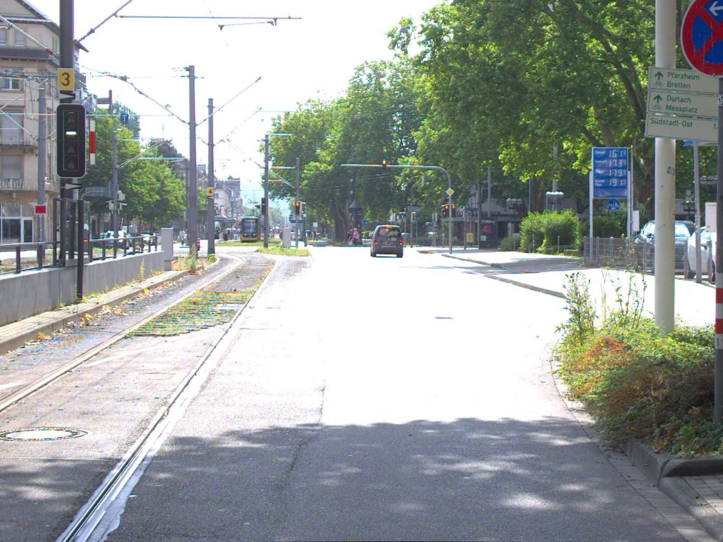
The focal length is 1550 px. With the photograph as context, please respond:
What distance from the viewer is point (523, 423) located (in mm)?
12341

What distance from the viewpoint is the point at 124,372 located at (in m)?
16.1

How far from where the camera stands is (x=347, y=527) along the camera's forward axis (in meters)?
8.00

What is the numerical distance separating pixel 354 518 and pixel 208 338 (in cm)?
1311

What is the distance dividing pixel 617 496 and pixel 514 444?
2.27m

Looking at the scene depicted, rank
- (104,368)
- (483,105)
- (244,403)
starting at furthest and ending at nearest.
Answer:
(483,105) → (104,368) → (244,403)

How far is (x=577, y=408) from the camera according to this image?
13481 mm

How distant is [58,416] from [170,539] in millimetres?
4881

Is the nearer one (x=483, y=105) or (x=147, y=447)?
(x=147, y=447)

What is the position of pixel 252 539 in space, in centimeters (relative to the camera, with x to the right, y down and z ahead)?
(-53, 131, 763)

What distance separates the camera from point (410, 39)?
7207 centimetres

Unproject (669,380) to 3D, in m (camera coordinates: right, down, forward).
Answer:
(2.25, 0.80, 11.26)

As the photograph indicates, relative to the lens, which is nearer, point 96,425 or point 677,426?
point 677,426

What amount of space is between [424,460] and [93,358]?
8268 millimetres

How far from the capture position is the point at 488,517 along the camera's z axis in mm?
8387

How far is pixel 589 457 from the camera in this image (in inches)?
414

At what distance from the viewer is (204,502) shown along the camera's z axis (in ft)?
28.5

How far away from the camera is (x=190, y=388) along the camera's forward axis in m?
14.7

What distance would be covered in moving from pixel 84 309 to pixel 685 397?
633 inches

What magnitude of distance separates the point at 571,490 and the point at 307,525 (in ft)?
6.45

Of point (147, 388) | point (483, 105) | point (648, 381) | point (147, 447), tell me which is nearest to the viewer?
point (147, 447)

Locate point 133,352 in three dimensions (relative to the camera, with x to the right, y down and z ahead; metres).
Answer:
(-2.72, 0.97, 18.50)
